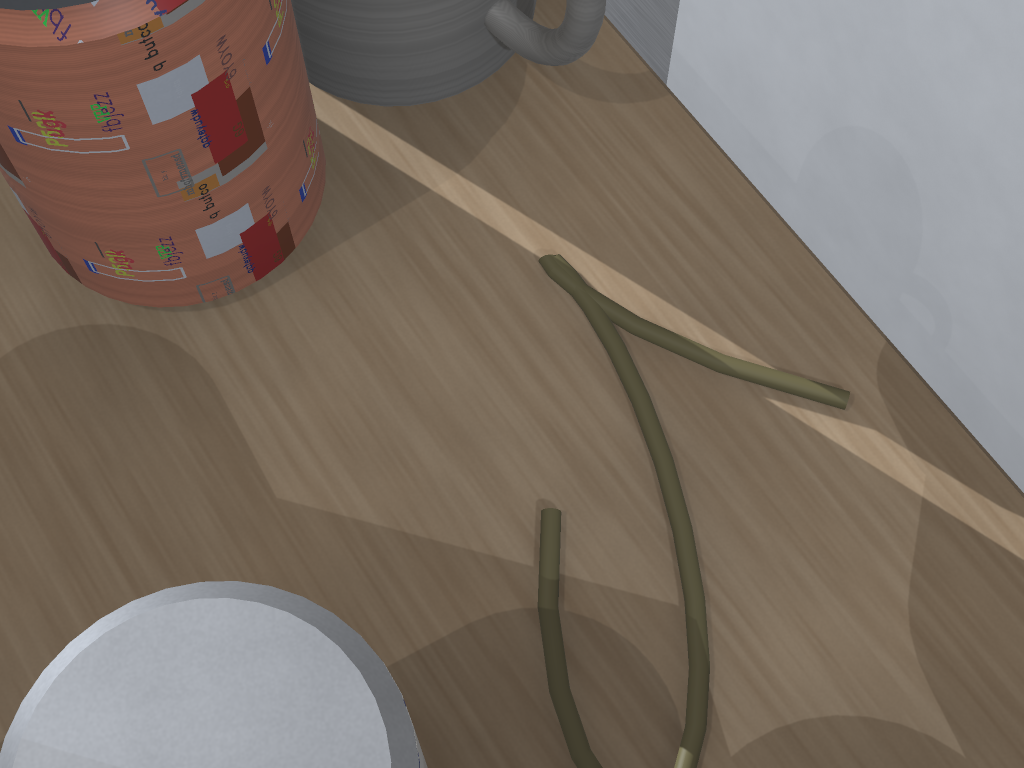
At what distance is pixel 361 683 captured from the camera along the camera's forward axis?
21.9 cm

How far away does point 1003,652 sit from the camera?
1.130 feet

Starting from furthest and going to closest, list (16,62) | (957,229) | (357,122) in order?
(957,229), (357,122), (16,62)

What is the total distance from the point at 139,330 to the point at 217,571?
73mm

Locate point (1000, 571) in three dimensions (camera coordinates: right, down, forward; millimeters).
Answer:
(122, 47, 353)

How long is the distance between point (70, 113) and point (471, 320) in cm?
12.5

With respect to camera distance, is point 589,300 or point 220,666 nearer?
point 220,666

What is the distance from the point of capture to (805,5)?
88.5 centimetres

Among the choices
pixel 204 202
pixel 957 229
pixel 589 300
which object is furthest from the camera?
pixel 957 229

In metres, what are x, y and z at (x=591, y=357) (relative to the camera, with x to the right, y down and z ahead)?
(0.021, -0.007, 0.378)

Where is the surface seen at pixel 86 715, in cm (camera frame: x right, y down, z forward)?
(-6.6, 5.1, 21.7)

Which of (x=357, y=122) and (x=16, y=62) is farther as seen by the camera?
(x=357, y=122)

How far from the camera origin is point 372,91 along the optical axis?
40.6 cm

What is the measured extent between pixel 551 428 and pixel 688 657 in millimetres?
70

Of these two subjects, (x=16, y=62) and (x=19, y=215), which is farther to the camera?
(x=19, y=215)

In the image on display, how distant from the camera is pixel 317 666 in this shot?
221 millimetres

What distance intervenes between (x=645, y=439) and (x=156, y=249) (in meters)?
0.133

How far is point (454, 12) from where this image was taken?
1.249ft

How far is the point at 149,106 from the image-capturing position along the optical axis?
0.301 meters

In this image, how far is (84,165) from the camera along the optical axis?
31.6 centimetres

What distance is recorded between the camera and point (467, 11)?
384 mm

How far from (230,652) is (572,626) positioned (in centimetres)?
14.0

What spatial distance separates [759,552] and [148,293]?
0.172 meters
